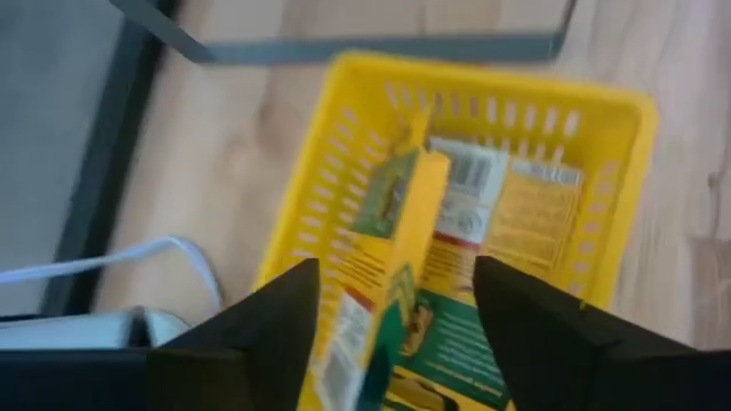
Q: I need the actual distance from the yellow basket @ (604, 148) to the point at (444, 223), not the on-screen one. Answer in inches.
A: Roughly 2.5 inches in a straight line.
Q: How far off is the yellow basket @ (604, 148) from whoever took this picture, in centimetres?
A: The yellow basket @ (604, 148) sits about 12.5 centimetres away.
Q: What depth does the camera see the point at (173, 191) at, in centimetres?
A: Maybe 24.1 centimetres.
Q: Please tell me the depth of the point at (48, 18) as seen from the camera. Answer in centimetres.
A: Close to 33.4 centimetres.
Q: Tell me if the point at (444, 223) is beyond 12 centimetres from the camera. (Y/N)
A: Y
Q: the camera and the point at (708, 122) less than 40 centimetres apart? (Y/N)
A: Y
